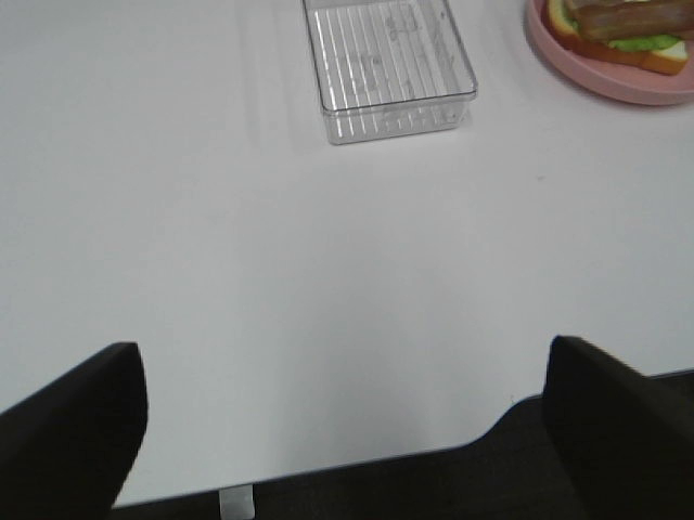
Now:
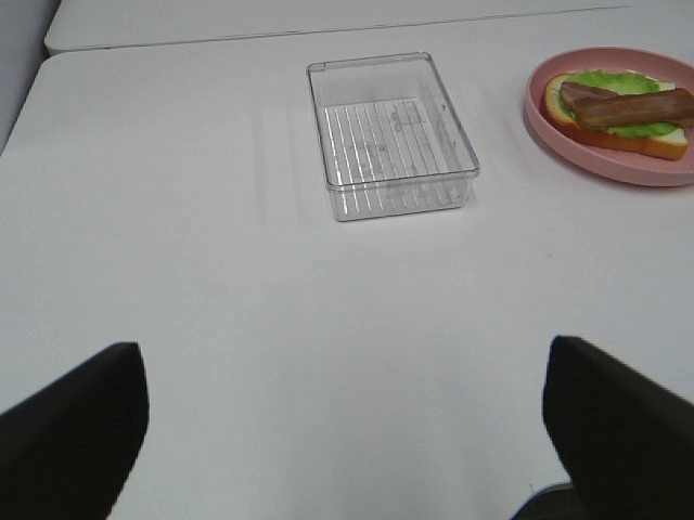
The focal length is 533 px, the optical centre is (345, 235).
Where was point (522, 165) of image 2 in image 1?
[519, 80]
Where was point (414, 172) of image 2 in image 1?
[410, 89]
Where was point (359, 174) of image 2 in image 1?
[352, 92]
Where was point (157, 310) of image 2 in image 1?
[158, 239]
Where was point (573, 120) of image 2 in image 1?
[574, 31]
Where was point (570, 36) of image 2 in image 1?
out of view
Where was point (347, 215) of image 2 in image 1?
[341, 138]
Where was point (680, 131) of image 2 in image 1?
[681, 44]
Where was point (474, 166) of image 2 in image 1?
[472, 87]
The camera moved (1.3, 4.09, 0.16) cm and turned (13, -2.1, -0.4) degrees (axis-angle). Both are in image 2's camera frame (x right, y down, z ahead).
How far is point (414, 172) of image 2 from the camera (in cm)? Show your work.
Match in image 1: (410, 89)
Lens distortion: small
With the camera's turn undone = (410, 89) rotated by (-13, 2.1, 0.4) degrees = (428, 214)
Parallax in y = 214 - 172 = 42 px
Pixels from centre = 214 - 235 = -21 px
Depth = (focal length * move down - pixels from centre * move ahead) / parallax = (533 * 4.09 - (-21) * 0.16) / 42 = (2179.97 - (-3.36)) / 42 = 2183.33 / 42 = 52.0 cm
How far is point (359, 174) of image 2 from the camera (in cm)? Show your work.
Match in image 1: (352, 92)
Lens distortion: small
With the camera's turn undone = (352, 92) rotated by (-13, 2.1, 0.4) degrees = (372, 216)
Parallax in y = 216 - 174 = 42 px
Pixels from centre = 216 - 235 = -19 px
Depth = (focal length * move down - pixels from centre * move ahead) / parallax = (533 * 4.09 - (-19) * 0.16) / 42 = (2179.97 - (-3.04)) / 42 = 2183.01 / 42 = 52.0 cm
